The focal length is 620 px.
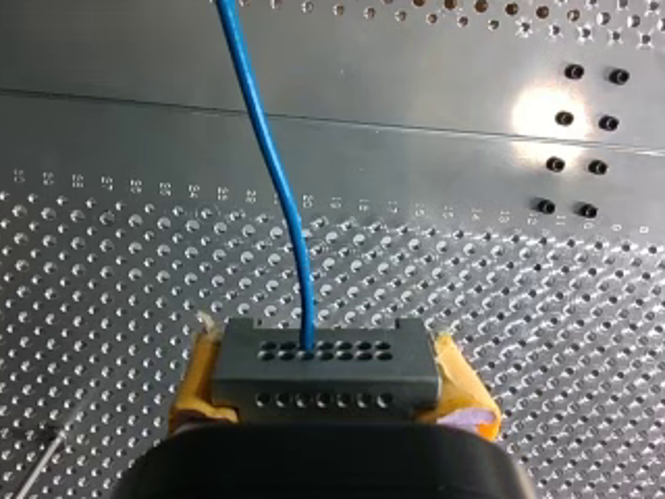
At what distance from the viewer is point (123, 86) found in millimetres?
413

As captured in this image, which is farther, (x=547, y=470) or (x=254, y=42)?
(x=547, y=470)

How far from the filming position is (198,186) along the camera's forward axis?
434 millimetres

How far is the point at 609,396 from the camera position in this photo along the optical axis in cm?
49.1

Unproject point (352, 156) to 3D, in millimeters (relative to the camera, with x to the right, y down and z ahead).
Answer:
(13, -63, 432)

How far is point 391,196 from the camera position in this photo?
441 millimetres

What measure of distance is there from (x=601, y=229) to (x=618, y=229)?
0.012m

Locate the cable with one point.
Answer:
(271,156)

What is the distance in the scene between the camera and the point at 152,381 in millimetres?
474

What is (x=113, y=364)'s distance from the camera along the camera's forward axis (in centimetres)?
46.9

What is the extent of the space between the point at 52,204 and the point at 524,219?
0.332m

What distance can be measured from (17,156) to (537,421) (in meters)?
0.430

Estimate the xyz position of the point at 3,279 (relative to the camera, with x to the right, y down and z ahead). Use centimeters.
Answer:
(-23.8, 2.2, 44.7)

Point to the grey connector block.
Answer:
(327,352)

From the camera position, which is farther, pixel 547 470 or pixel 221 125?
pixel 547 470

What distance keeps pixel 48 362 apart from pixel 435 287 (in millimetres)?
296

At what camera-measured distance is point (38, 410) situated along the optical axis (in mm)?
477

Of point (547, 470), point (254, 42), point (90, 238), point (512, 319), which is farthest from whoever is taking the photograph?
point (547, 470)

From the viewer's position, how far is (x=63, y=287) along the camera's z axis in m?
0.450
